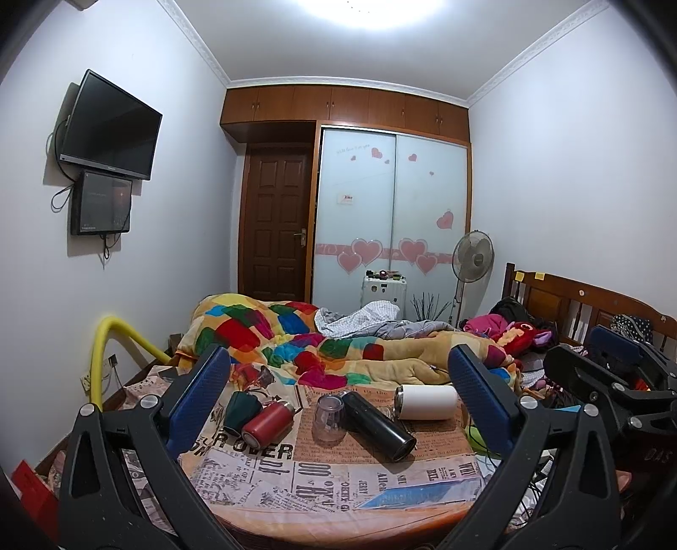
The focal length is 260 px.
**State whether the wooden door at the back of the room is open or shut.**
The wooden door is shut.

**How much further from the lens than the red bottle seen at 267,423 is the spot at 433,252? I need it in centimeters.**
196.0 cm.

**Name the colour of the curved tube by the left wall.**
The curved tube is yellow.

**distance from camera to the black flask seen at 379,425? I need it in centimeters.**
43.5 cm.

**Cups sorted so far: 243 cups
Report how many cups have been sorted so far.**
243 cups

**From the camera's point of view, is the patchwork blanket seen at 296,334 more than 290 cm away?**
No.

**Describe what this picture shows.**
A bedroom with several cups and tumblers lying on a newsprint-patterned bed cover, seen between dark robotic gripper arms, with a colourful blanket, a wardrobe and a fan behind them.

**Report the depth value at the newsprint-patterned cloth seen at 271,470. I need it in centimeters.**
36.1 cm.

